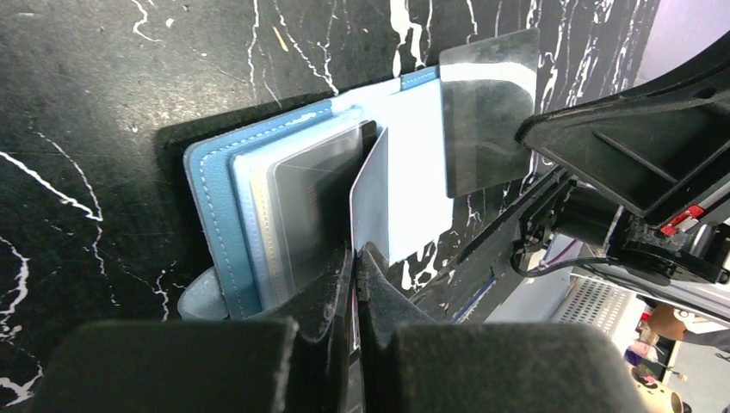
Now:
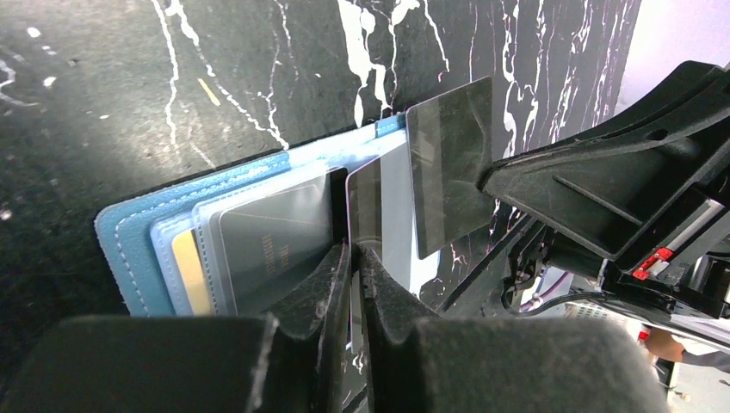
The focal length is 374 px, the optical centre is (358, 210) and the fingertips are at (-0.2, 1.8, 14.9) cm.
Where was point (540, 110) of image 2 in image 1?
[558, 78]
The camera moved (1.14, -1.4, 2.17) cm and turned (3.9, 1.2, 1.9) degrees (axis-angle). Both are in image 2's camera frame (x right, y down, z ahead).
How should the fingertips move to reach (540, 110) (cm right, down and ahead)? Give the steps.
Match in image 1: (558, 78)
Lens distortion: small
Without the rotation = (558, 78) rotated by (-3.9, -1.2, -1.9) degrees = (540, 101)
Parallax in y = 101 − 110 = -9 px, too small to triangulate
Estimated depth ≈ 30.2 cm
Right of the camera ≈ 14.9 cm
Down from the camera ≈ -8.1 cm
Offset = (right, down, depth) − fingertips = (14.9, -8.1, 30.2) − (-0.2, 1.8, 14.9) = (15.1, -9.9, 15.3) cm
Is that point where the fingertips would close? no
